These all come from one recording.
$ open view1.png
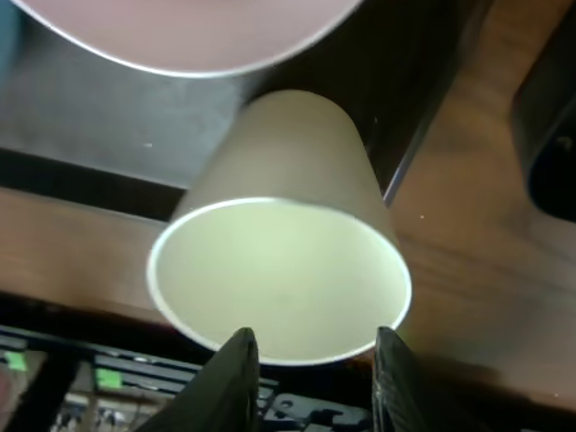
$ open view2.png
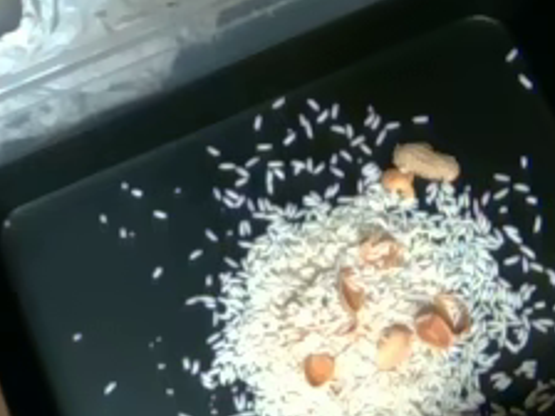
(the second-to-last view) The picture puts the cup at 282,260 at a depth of 17.2 centimetres.
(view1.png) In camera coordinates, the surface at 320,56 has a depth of 15.9 centimetres.
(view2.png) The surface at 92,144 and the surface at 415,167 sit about 14.2 centimetres from each other.
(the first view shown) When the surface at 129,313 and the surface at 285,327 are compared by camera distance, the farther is the surface at 129,313.
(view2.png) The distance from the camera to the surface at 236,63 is 35.6 centimetres.
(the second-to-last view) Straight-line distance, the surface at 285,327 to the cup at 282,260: 2.9 centimetres.
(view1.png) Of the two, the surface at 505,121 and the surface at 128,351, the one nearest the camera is the surface at 505,121.
